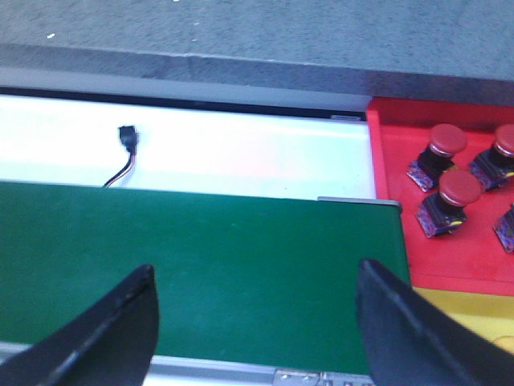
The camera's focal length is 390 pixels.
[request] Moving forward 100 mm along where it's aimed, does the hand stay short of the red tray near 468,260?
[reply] Yes.
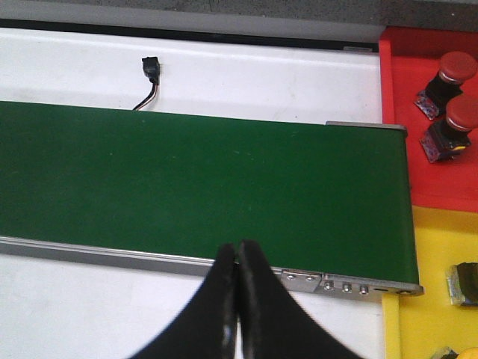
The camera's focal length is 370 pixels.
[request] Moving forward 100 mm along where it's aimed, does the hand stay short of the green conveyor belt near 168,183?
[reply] Yes.
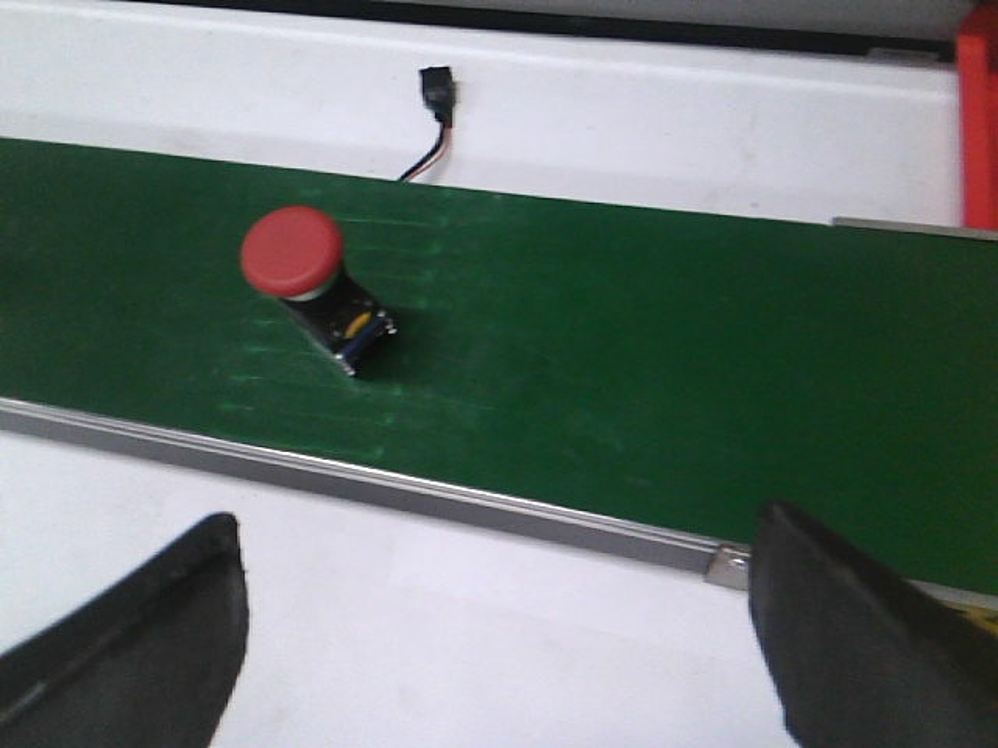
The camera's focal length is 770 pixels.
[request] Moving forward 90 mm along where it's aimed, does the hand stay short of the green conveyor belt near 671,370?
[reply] Yes.
